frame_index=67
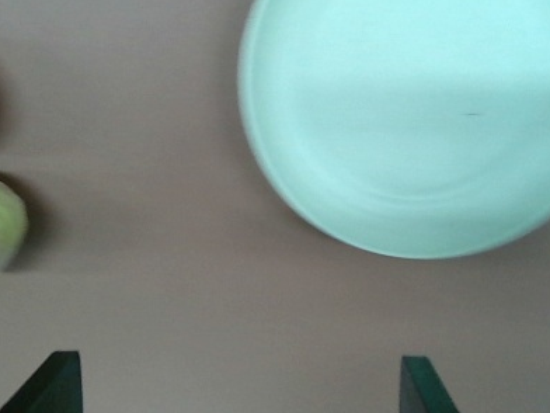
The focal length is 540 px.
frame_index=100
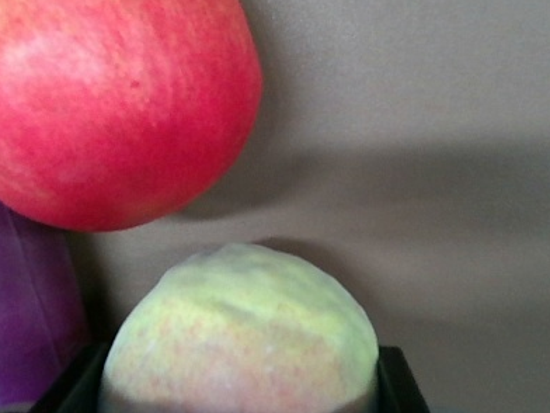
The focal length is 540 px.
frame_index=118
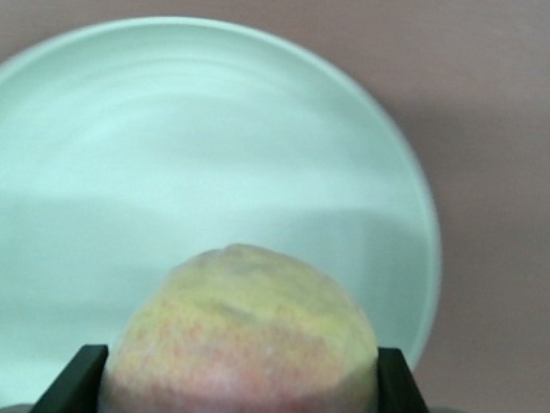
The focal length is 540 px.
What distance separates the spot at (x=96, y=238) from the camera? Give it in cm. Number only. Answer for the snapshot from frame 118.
24.6

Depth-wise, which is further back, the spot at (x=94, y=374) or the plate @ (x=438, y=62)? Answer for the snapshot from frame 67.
spot at (x=94, y=374)

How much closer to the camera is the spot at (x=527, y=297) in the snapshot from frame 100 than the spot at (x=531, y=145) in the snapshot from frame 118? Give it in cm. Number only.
9.0

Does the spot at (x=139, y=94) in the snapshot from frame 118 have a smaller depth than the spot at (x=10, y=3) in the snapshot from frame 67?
Yes

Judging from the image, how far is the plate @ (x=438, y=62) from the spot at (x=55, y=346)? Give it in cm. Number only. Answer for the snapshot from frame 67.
35.1

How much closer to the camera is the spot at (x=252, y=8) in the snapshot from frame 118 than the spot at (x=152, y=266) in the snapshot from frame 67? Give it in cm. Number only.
16.9

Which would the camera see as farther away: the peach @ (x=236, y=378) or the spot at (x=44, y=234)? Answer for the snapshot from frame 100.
spot at (x=44, y=234)

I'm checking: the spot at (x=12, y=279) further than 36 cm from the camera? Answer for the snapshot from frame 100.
No

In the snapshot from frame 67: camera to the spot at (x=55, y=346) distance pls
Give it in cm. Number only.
43.0

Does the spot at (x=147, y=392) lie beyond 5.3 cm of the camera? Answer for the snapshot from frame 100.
Yes

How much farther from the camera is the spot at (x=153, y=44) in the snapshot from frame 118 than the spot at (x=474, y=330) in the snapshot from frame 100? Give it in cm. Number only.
3.9

